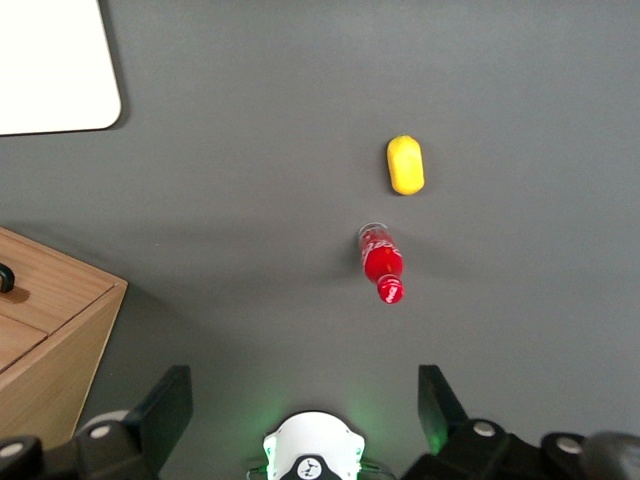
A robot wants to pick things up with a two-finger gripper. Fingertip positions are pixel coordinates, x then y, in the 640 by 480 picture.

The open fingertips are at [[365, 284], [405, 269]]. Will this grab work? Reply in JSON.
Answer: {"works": true}

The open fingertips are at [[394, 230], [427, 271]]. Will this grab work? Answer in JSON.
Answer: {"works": false, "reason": "misses"}

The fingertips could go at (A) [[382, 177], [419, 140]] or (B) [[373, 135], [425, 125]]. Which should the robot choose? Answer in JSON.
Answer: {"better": "A", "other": "slips"}

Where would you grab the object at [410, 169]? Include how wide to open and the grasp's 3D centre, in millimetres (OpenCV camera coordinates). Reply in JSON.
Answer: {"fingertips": [[381, 168], [425, 160]], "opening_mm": 63, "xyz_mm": [111, -107, 545]}

